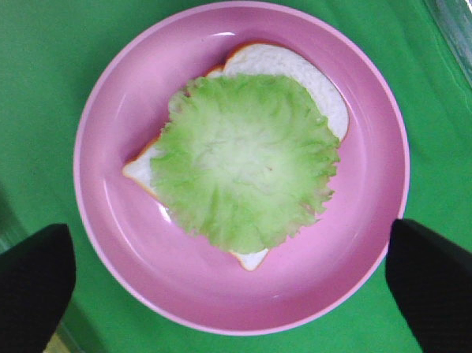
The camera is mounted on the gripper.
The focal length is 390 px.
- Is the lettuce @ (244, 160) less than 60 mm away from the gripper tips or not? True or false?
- false
